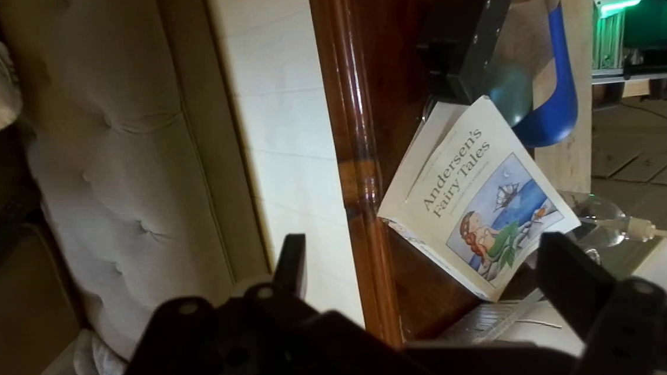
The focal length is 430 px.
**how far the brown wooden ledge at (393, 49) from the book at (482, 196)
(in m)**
0.154 m

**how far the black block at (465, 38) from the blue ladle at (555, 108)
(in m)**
0.160 m

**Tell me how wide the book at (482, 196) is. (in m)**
0.136 m

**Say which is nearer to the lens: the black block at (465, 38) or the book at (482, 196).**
The black block

